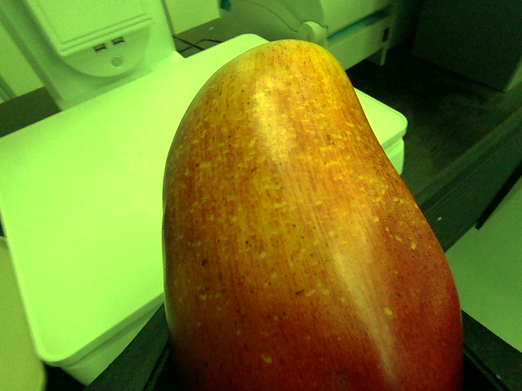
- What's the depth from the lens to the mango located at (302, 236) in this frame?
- 5.9 centimeters
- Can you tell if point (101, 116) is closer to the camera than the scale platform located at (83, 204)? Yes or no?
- no
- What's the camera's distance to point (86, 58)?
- 41.0 centimeters
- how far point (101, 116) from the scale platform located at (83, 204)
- 13.3 centimeters
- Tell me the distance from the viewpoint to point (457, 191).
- 45.4 centimeters
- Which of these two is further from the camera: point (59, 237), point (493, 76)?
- point (493, 76)
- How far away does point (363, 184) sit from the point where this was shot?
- 6.6 centimeters
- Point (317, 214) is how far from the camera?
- 6.0 centimeters
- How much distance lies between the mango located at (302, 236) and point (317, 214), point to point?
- 0.5 centimeters
